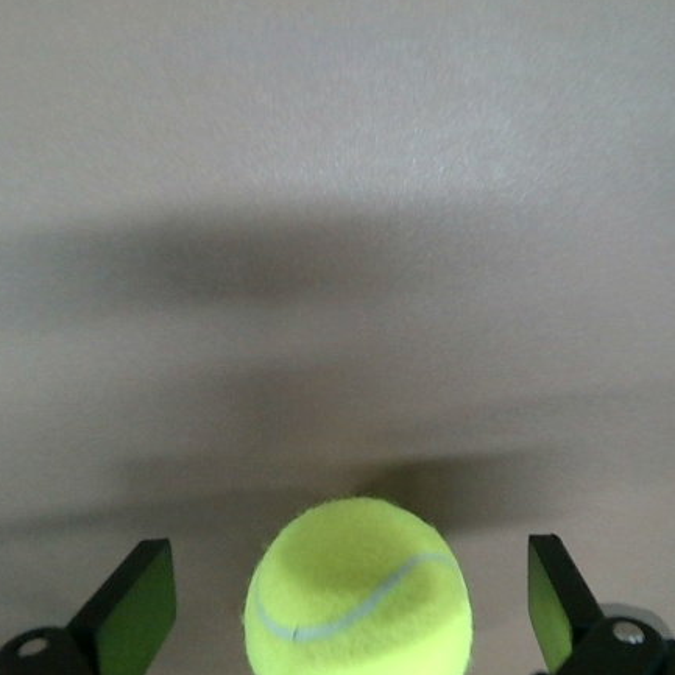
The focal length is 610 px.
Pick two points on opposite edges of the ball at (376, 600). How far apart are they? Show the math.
Real size ~ 6.5 cm
Opposite edges: (245, 600), (470, 600)
Size in the image = 470 - 245 = 225 px
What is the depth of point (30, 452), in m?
0.197
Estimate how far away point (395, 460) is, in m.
0.207
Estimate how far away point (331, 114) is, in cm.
18.4
